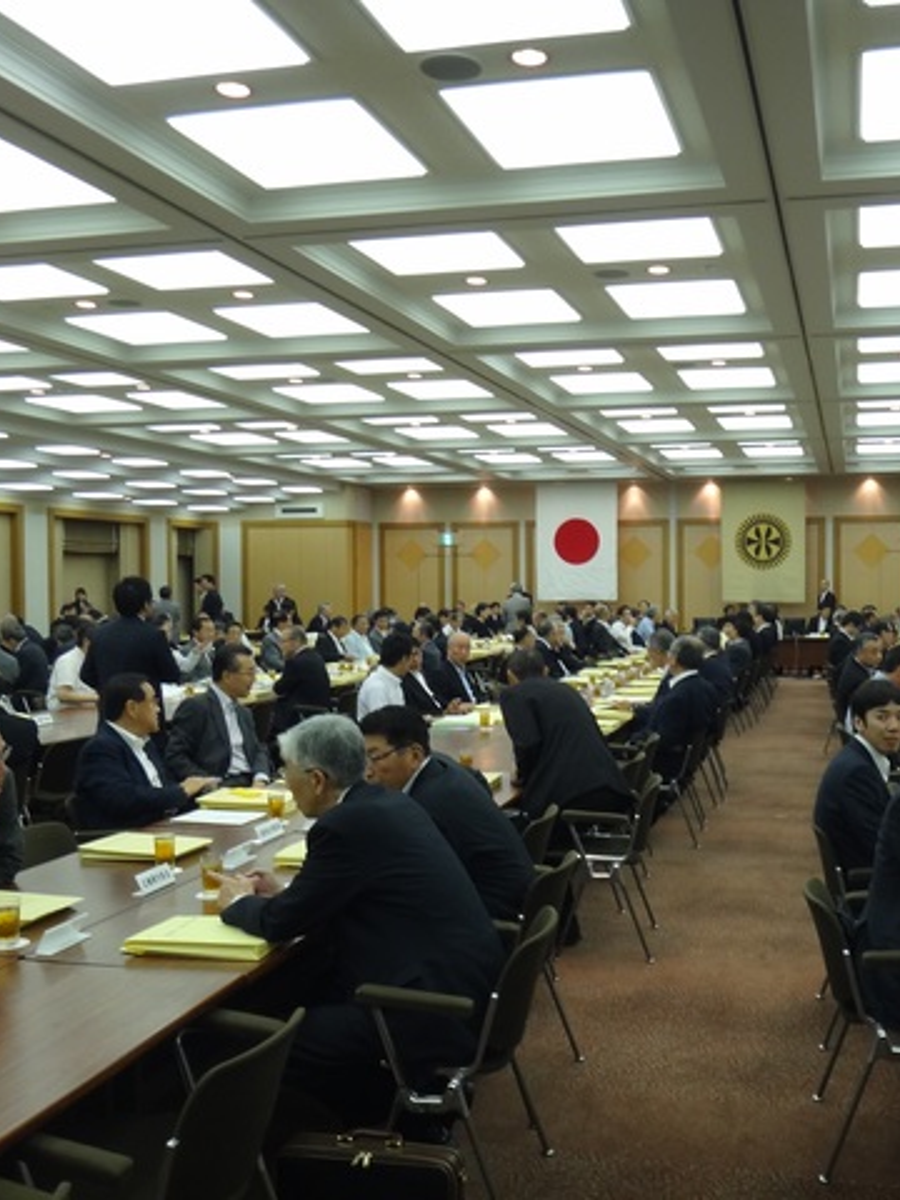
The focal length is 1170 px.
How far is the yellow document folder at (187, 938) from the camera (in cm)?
278.5
